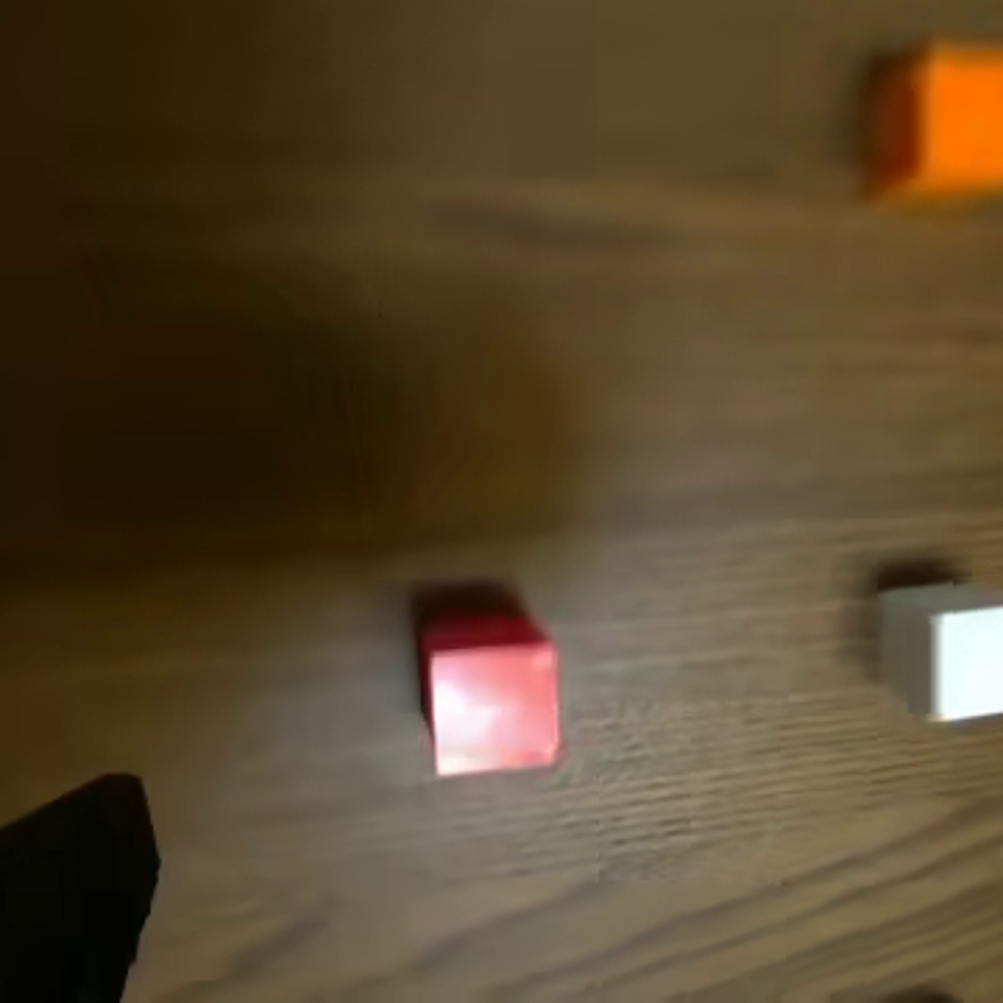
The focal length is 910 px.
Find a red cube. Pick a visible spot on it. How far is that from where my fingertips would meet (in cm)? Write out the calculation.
Where the fingertips would meet: at (579, 838), depth ~ 9.6 cm
Red cube: at (491, 683), depth ~ 17.9 cm
Forward = object depth - fingertip depth = 17.9 - 9.6 = 8.3 cm
Right of the fingertips ~ -1.7 cm
Down from the fingertips ~ 0.0 cm
Distance = sqrt(forward**2 + right**2 + down**2) = sqrt(8.3**2 + (-1.7)**2 + 0.0**2) = 8.5 cm
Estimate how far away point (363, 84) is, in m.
0.187
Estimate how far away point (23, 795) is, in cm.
18.7
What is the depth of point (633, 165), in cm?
20.1
